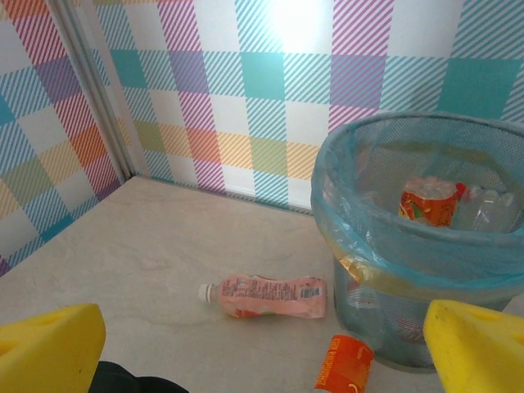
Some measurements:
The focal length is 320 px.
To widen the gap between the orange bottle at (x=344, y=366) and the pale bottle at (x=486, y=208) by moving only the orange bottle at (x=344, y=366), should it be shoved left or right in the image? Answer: left
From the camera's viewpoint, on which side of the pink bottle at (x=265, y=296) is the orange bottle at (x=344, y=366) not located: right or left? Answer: left
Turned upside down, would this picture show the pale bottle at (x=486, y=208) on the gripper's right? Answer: no
